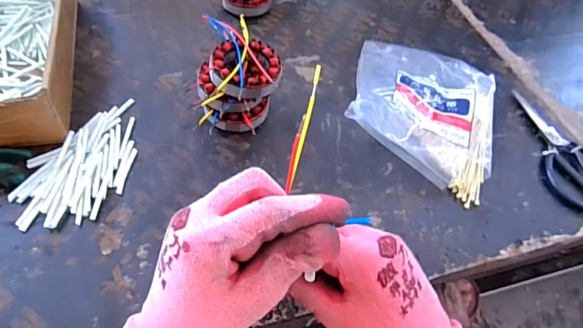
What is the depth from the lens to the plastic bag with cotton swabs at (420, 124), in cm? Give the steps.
Edges: (344, 113), (492, 153)
Real size parallel to the image plane ≈ 21.3 cm
Size in pixels = sqrt((492 - 344)^2 + (153 - 113)^2) = 153 px
Focal length ≈ 390 px
Depth = focal length * real size / size in pixels = 390 * 21.3 / 153 = 54.3 cm
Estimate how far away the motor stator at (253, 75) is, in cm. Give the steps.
Edges: (208, 68), (281, 68)
Real size parallel to the image plane ≈ 8.9 cm
Size in pixels = 281 - 208 = 73 px
Depth = focal length * real size / size in pixels = 390 * 8.9 / 73 = 47.5 cm
